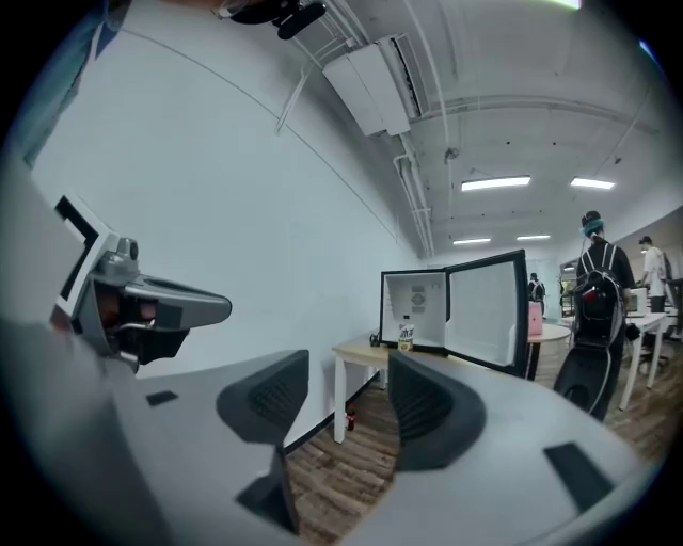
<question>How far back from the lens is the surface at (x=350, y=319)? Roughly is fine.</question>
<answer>Approximately 146 centimeters</answer>
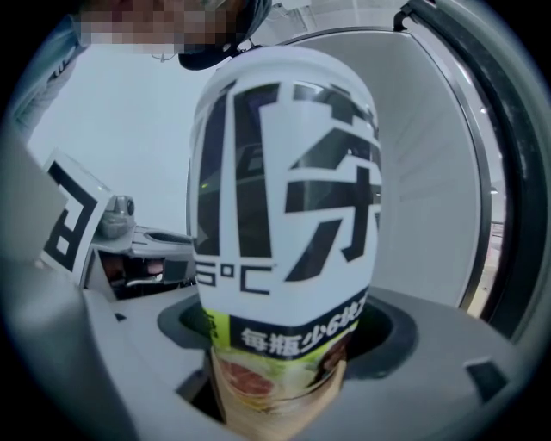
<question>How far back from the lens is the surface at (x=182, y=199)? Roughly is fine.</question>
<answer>Approximately 57 centimeters</answer>
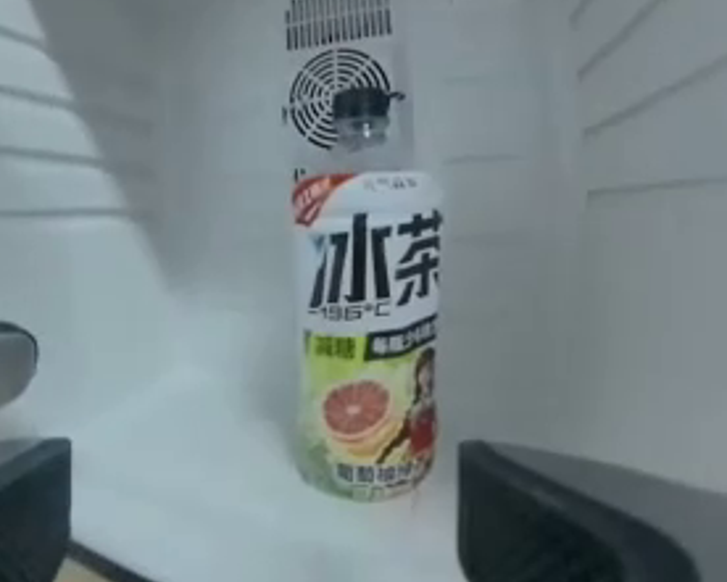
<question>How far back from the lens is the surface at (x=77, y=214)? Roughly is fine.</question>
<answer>Approximately 27 centimeters</answer>
